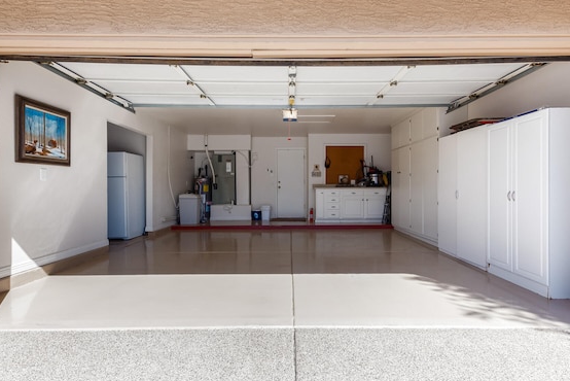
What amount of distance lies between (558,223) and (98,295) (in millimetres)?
4341

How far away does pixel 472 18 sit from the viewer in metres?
2.41

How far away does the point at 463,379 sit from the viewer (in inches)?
74.5

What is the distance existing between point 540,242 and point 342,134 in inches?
273

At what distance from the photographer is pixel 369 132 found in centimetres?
967

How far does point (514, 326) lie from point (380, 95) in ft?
12.0

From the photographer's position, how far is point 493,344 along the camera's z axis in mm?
2291

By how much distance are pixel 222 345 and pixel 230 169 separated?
8.30 metres

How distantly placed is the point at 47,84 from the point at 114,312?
2.94 metres

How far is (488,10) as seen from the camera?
2391mm

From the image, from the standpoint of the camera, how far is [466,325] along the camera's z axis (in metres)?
2.60

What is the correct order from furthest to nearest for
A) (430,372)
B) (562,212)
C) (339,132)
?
(339,132) > (562,212) > (430,372)

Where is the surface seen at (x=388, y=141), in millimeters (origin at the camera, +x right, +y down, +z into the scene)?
(2899, -1370, 9905)

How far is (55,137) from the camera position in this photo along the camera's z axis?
4.36 metres

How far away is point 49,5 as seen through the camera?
240cm

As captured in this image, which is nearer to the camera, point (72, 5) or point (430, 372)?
point (430, 372)

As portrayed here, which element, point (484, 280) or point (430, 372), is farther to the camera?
point (484, 280)

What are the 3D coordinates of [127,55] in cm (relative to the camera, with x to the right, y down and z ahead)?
(-129, -110, 291)

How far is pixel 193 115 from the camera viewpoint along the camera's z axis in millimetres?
7412

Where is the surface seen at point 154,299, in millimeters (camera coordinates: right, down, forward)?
(-1201, 1003, 3320)

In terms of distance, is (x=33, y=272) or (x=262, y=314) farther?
(x=33, y=272)

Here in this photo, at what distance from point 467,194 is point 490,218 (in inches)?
23.0

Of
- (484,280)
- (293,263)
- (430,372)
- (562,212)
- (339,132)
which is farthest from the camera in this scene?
(339,132)
